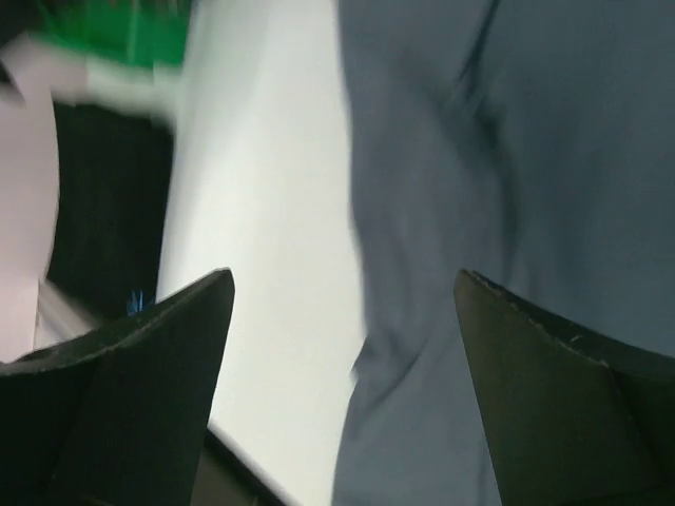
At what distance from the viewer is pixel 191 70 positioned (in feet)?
1.432

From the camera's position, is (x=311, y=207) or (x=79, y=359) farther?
(x=311, y=207)

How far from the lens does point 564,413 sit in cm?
7.4

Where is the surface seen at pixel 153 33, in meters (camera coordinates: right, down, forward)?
(-0.191, -0.225, 0.412)

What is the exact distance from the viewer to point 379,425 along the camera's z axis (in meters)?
0.319

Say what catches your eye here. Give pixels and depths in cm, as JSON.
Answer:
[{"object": "grey t-shirt", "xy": [518, 211], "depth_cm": 25.3}]

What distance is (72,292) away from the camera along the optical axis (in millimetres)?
580

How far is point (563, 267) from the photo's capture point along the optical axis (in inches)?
9.46

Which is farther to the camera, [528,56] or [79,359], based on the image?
[528,56]

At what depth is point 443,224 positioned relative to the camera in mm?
281

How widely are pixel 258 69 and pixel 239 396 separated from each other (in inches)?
12.40

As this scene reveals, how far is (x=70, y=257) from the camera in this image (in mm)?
578

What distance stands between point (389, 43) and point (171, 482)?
0.300 metres

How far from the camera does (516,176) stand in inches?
9.95

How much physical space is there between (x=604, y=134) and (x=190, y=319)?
236mm

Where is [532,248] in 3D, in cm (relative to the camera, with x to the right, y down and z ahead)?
(11.5, -0.5, 25.0)

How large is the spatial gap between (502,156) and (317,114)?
0.516 feet

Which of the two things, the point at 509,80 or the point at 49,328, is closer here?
the point at 509,80
